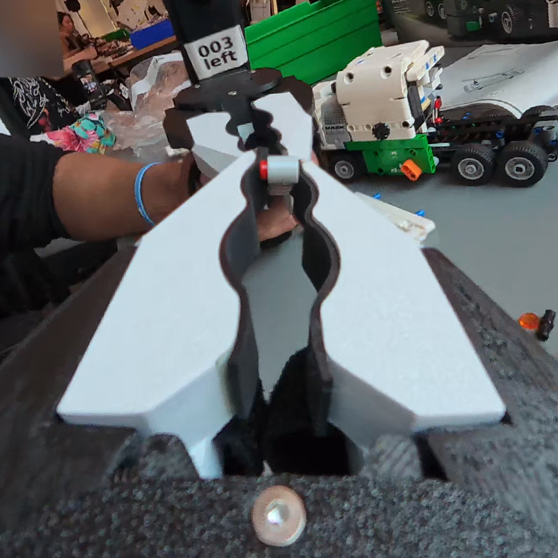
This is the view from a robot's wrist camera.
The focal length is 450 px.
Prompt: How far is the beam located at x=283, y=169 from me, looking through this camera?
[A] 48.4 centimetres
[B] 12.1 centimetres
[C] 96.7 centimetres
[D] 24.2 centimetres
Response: [B]

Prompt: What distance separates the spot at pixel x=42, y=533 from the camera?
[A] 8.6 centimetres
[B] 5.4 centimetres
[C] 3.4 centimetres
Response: [B]

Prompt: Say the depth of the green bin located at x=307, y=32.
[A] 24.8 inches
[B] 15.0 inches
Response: [A]

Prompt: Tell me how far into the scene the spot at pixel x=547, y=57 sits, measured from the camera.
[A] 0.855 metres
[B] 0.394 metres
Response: [B]

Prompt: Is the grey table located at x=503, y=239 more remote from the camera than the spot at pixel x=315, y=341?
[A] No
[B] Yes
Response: [B]

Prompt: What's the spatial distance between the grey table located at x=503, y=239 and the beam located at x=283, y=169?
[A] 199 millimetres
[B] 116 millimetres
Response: [A]

